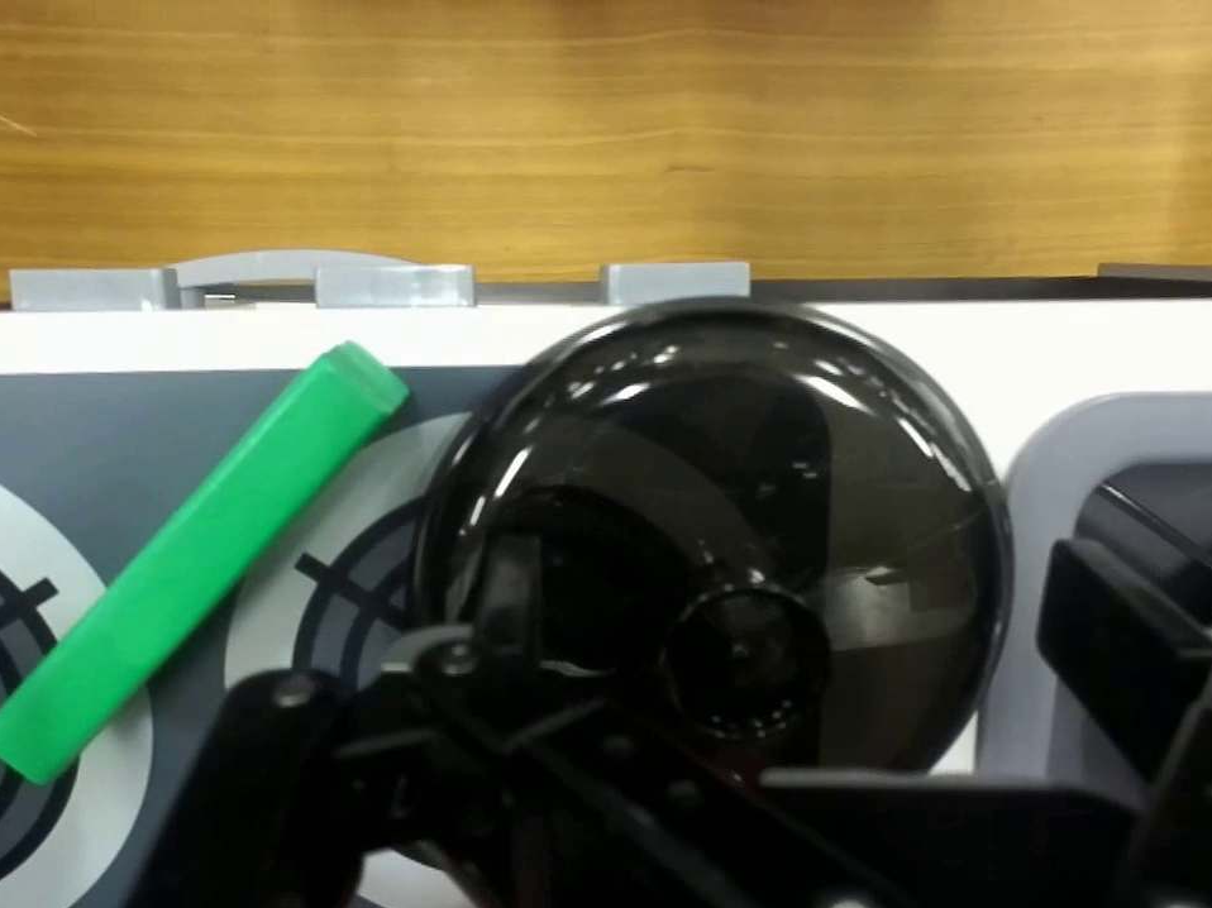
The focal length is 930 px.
The longest side of the green block is approximately 10 centimeters.
The green block lies at roughly 16 centimeters from the camera.
